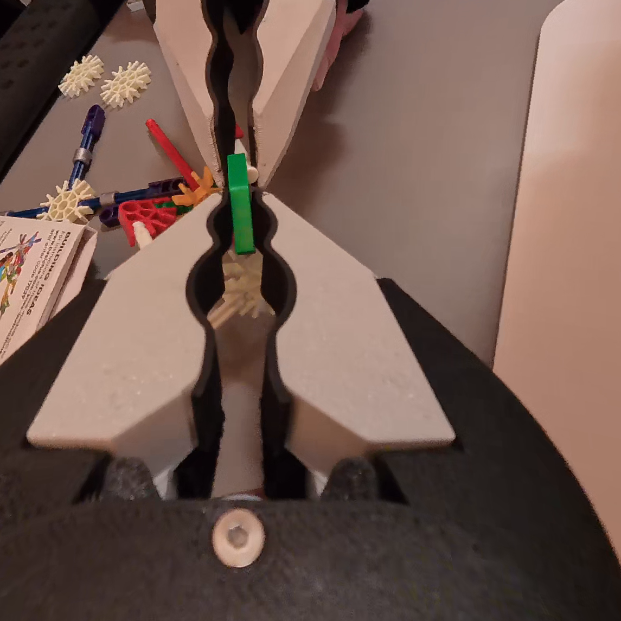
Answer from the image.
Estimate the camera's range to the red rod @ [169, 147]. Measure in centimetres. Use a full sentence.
The red rod @ [169, 147] lies at roughly 22.1 centimetres from the camera.
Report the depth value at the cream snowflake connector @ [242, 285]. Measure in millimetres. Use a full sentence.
Measured from the camera, the cream snowflake connector @ [242, 285] is 162 millimetres away.
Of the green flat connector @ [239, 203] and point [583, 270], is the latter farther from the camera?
yes
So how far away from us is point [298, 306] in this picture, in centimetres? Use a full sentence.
The distance from the camera to point [298, 306] is 8.9 centimetres.
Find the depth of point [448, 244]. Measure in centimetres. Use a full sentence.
The distance between the lens and point [448, 244] is 17.3 centimetres.
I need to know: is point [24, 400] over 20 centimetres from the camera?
no
